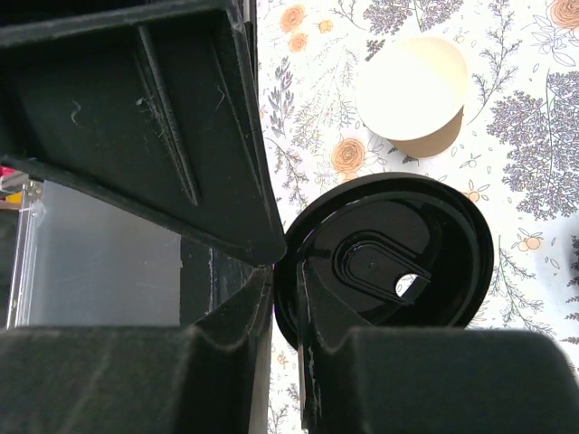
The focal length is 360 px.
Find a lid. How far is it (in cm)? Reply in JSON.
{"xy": [129, 108], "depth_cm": 9.3}
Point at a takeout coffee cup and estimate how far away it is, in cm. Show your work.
Location: (411, 88)
Edges: (356, 88), (463, 102)
Size in the image = sqrt((463 - 356)^2 + (102 - 88)^2) = 108 px
Actual size: about 8.5 cm
Depth = focal length * actual size / size in the image = 360 * 8.5 / 108 = 28.3 cm
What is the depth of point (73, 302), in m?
0.590
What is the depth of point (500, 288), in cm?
30.2
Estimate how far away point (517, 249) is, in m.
0.301
